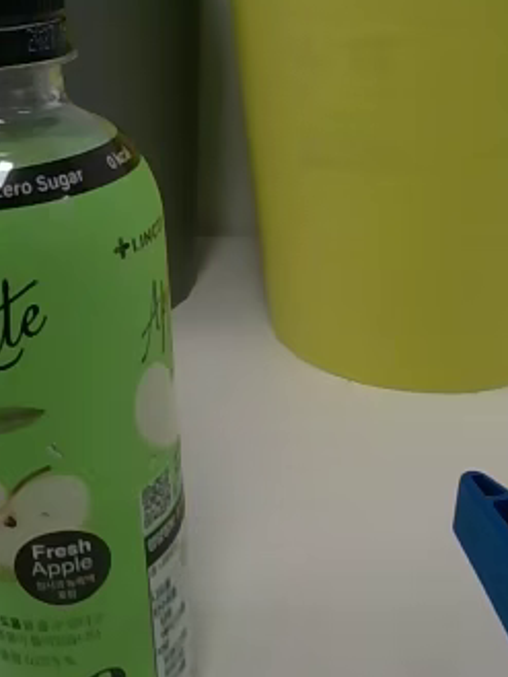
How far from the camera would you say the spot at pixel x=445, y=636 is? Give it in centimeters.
26.4cm
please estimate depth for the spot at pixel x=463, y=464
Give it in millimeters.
340mm
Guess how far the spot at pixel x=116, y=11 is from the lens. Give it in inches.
13.8in
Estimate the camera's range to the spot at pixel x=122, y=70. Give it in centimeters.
37.0cm
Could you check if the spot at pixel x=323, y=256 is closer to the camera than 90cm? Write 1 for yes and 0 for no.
1
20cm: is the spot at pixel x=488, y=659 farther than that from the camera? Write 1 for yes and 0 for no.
1
